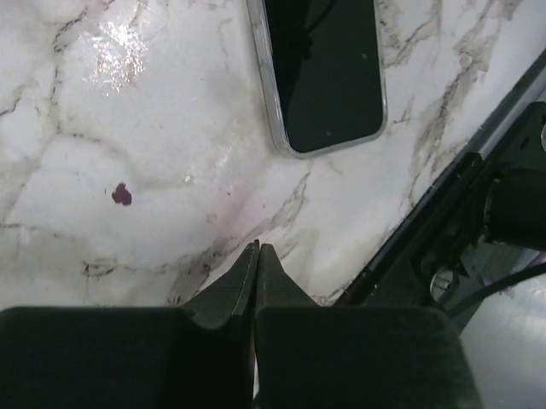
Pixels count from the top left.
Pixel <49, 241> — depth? 5.2 inches
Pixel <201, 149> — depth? 6.2 inches
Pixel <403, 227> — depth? 9.6 inches
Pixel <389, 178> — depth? 8.8 inches
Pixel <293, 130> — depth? 6.6 inches
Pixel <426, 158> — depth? 9.4 inches
